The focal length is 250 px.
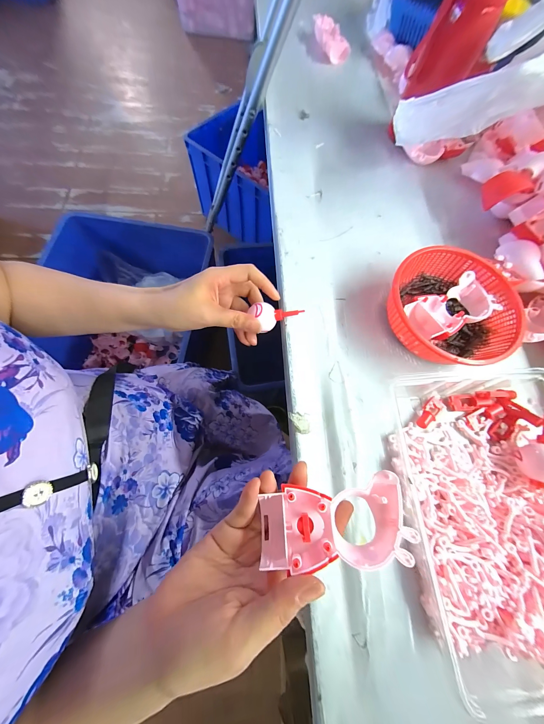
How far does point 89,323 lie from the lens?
29.2cm

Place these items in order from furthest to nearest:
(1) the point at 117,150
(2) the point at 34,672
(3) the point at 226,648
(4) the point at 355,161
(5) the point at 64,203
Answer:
(1) the point at 117,150 → (5) the point at 64,203 → (4) the point at 355,161 → (2) the point at 34,672 → (3) the point at 226,648

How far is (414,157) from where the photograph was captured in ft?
1.219

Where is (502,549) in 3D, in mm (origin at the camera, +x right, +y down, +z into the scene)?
(186, 151, 202)

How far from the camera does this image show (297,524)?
0.617ft

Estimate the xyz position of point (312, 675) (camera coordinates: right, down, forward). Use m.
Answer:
(0.030, 0.238, 0.190)

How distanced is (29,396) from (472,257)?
442 mm

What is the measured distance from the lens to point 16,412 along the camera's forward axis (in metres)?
0.183

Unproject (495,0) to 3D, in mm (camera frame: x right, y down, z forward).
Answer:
(247, -400, 277)

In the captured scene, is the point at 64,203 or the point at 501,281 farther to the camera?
the point at 64,203

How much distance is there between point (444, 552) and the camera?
0.205m

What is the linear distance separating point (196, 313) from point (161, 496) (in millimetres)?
231

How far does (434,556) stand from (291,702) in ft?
2.386

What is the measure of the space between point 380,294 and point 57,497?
0.371 m

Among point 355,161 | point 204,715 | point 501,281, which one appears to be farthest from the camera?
point 204,715

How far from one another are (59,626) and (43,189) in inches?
72.68

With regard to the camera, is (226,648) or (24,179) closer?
(226,648)

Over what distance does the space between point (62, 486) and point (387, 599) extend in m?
0.277

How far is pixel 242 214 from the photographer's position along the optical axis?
38.04 inches

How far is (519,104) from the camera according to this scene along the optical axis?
0.863 ft

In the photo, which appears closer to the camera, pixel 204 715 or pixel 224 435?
pixel 224 435

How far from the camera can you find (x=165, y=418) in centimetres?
37.1

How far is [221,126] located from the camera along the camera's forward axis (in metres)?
1.108
